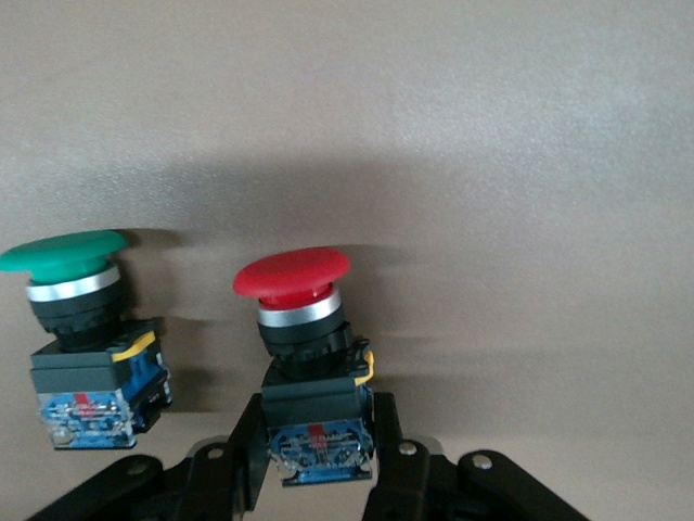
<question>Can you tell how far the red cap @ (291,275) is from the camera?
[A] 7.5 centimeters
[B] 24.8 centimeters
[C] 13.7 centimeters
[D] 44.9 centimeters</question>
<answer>C</answer>
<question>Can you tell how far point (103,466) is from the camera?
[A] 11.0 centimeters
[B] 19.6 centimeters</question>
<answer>B</answer>
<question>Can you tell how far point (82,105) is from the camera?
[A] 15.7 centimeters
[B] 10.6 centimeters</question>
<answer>A</answer>
